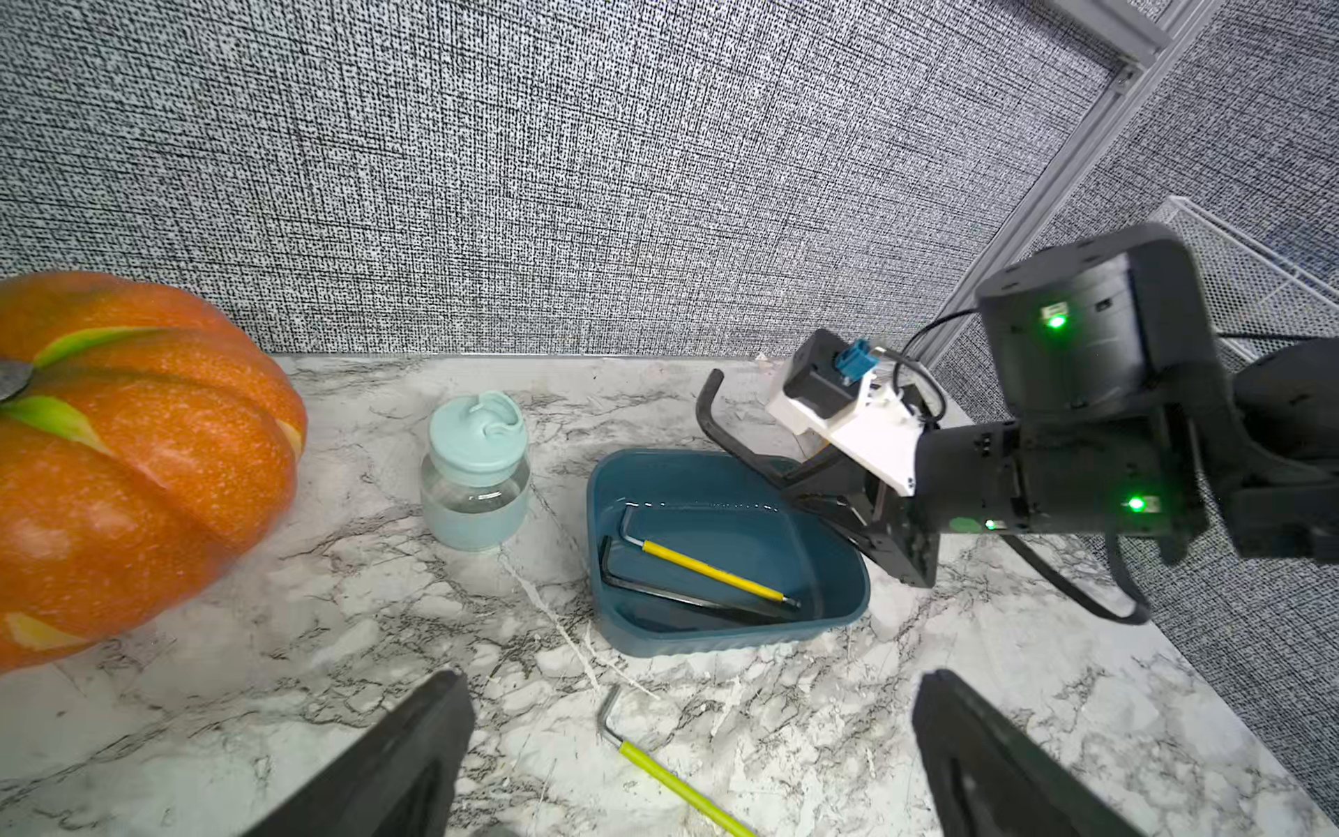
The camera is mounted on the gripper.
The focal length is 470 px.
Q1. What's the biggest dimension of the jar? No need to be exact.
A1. Looks like 12 cm.

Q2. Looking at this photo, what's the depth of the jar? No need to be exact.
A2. The camera is 32 cm from the jar.

